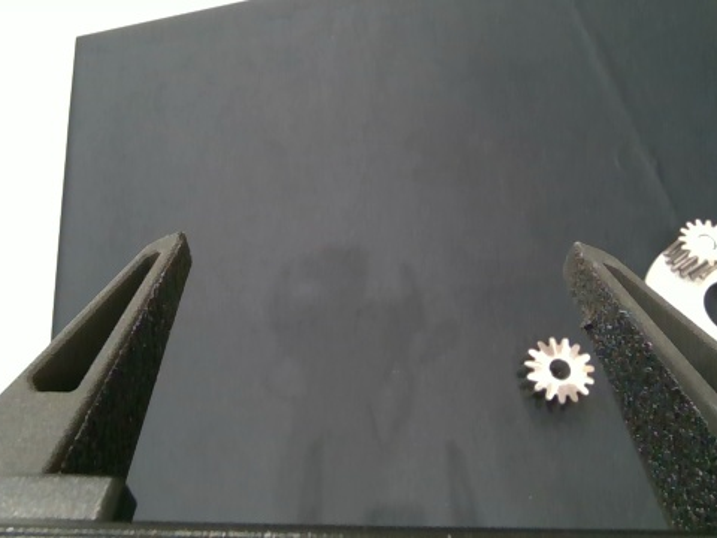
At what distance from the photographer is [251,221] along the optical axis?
0.477 metres

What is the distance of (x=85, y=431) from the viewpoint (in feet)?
0.231

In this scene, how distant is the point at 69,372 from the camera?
3.22 inches

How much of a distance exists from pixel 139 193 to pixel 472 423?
1.284ft

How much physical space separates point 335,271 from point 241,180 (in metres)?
0.144

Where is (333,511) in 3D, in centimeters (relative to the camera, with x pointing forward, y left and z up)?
(36.9, 1.9, -18.6)

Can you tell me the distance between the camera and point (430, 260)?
1.483 ft

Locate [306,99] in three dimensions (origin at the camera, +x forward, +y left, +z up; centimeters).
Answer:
(53.6, 5.8, 18.9)

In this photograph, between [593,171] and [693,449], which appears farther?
[593,171]

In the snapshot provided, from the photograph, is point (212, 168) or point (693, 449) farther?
point (212, 168)

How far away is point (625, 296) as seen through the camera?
10.4cm

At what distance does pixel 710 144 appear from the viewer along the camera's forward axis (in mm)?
489

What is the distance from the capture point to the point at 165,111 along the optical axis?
53.9cm

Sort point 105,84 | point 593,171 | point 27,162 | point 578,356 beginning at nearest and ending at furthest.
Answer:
point 578,356 → point 593,171 → point 27,162 → point 105,84

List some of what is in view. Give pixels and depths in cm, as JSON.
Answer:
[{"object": "larger gear", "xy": [557, 371], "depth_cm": 39.3}]

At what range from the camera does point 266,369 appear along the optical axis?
41.7cm

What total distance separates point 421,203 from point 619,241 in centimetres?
18.2

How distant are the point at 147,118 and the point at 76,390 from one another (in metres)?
0.534
